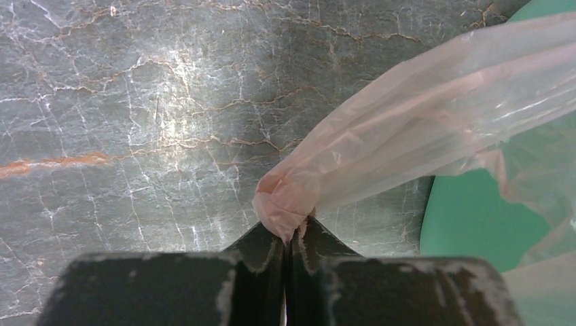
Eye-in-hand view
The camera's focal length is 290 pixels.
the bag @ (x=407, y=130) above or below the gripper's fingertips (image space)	above
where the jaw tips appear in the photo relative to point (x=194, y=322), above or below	above
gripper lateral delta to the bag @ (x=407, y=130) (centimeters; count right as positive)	6
